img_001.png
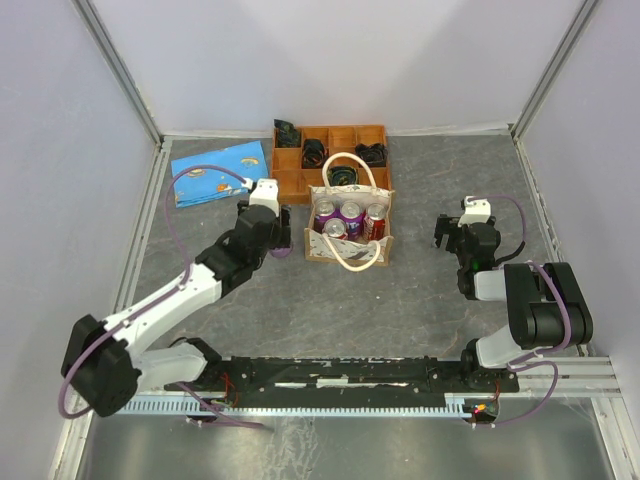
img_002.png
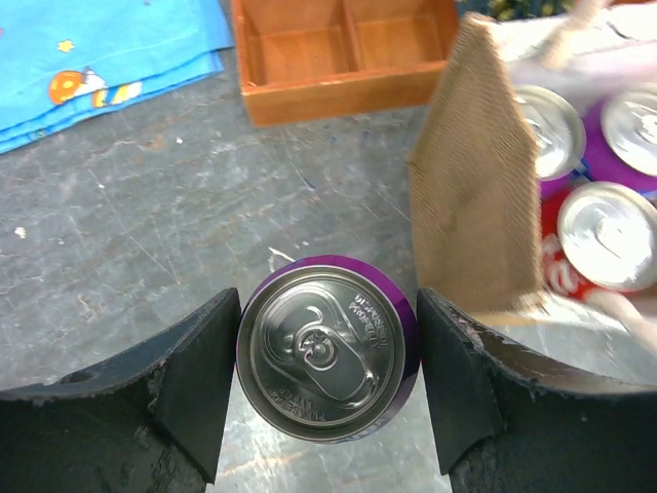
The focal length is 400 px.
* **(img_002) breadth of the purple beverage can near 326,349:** 2.3 in
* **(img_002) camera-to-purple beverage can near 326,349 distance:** 5.0 in
